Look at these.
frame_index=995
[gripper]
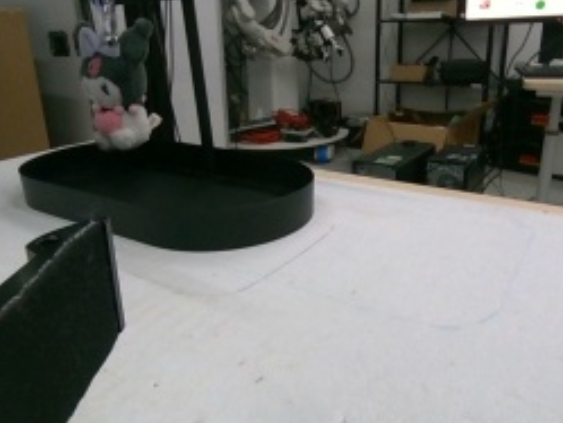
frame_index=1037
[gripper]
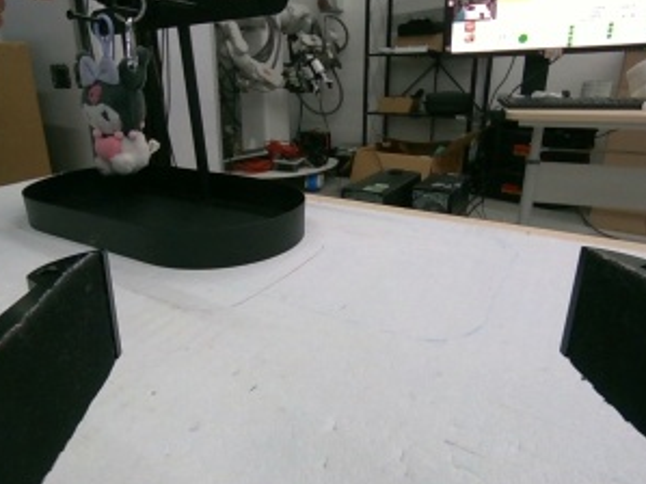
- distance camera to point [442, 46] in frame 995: 307 centimetres.
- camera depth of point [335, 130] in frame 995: 321 centimetres.
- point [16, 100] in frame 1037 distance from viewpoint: 181 centimetres.
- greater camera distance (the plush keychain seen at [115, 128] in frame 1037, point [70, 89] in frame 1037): Point [70, 89] in frame 1037.
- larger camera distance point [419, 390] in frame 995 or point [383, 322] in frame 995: Point [383, 322] in frame 995.
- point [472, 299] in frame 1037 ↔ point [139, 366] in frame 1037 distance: 19 centimetres.
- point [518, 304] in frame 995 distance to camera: 26 centimetres.
